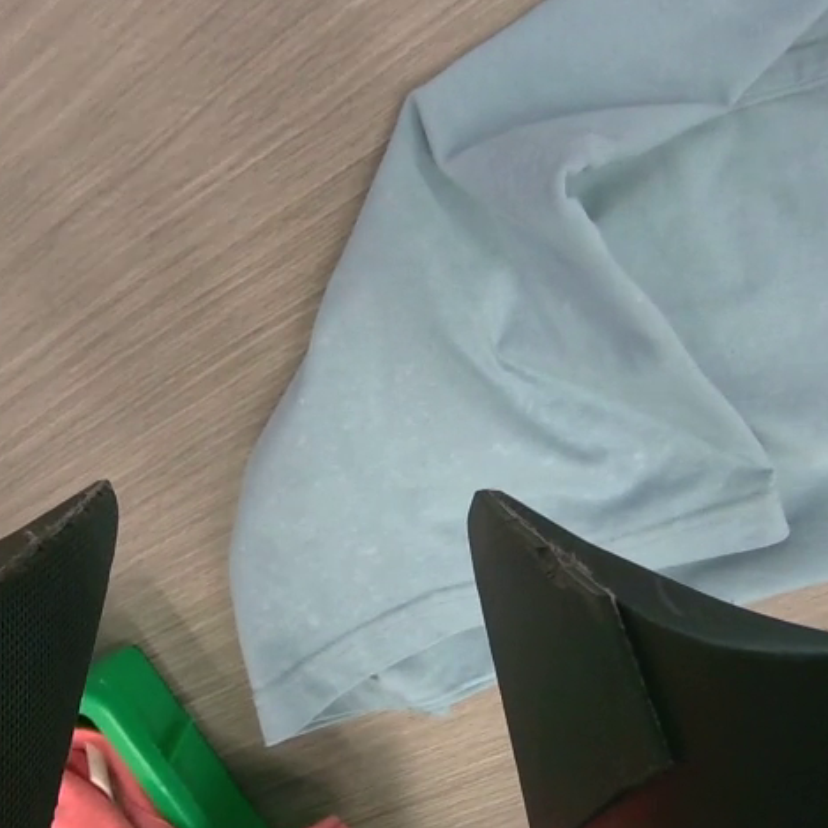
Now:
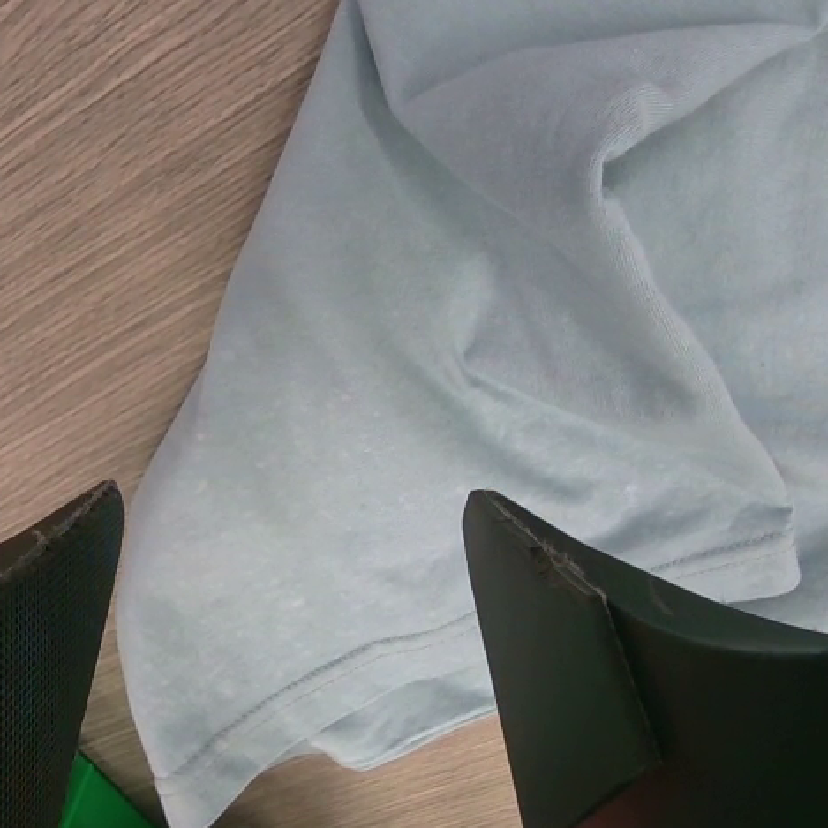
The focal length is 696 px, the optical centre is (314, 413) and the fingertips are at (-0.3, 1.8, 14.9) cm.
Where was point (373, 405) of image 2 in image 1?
[429, 377]
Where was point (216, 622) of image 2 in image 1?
[307, 561]
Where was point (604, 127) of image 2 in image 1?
[566, 156]
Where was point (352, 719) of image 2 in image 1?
[415, 660]
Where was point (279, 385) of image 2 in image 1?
[361, 364]
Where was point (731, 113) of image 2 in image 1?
[680, 164]
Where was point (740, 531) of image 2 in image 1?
[732, 490]
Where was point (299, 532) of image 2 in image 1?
[373, 486]
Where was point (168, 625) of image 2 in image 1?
[271, 559]
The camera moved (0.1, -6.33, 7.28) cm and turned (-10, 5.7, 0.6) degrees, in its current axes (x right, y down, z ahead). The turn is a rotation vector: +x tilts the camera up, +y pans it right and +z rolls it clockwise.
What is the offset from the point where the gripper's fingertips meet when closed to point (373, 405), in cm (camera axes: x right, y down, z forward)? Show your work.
Same point in image 1: (429, 377)
Lens distortion: small
Corrected for the turn = (429, 377) rotated by (10, -5.7, -0.6) degrees = (360, 253)
Disparity in y = 253 − 405 = -152 px
Pixels from centre = 253 − 413 = -160 px
Depth = (focal length × move down − pixels from centre × move ahead) / disparity = (696 × (-6.33) − (-160) × 7.28) / (-152) = (-4405.68 − (-1164.8)) / (-152) = -3240.88 / (-152) = 21.3 cm
Right of the camera = (x − centre x) × depth / focal length = (373 − 314) × 21.3 / 696 = 1.8 cm
Down from the camera = (y − centre y) × depth / focal length = (405 − 413) × 21.3 / 696 = -0.2 cm
Offset = (right, down, depth) − fingertips = (1.8, -0.2, 21.3) − (-0.3, 1.8, 14.9) = (2.1, -2.0, 6.4) cm
Would closing now pinch that exact spot? no
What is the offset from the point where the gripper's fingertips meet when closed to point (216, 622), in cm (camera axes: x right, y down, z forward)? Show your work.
Same point in image 1: (307, 561)
Lens distortion: small
Corrected for the turn = (307, 561) rotated by (10, -5.7, -0.6) degrees = (239, 438)
Disparity in y = 438 − 622 = -184 px
Pixels from centre = 438 − 413 = 25 px
Depth = (focal length × move down − pixels from centre × move ahead) / disparity = (696 × (-6.33) − 25 × 7.28) / (-184) = (-4405.68 − 182) / (-184) = -4587.68 / (-184) = 24.9 cm
Right of the camera = (x − centre x) × depth / focal length = (216 − 314) × 24.9 / 696 = -3.5 cm
Down from the camera = (y − centre y) × depth / focal length = (622 − 413) × 24.9 / 696 = 7.5 cm
Offset = (right, down, depth) − fingertips = (-3.5, 7.5, 24.9) − (-0.3, 1.8, 14.9) = (-3.2, 5.7, 10.0) cm
Would closing now pinch that exact spot? no
